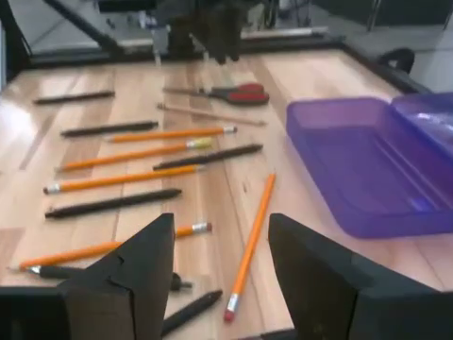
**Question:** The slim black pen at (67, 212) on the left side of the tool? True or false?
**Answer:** true

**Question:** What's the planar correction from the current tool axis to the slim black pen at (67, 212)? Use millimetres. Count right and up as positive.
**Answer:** [-142, -94]

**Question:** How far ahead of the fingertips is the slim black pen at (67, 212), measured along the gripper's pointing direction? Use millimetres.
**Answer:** 185

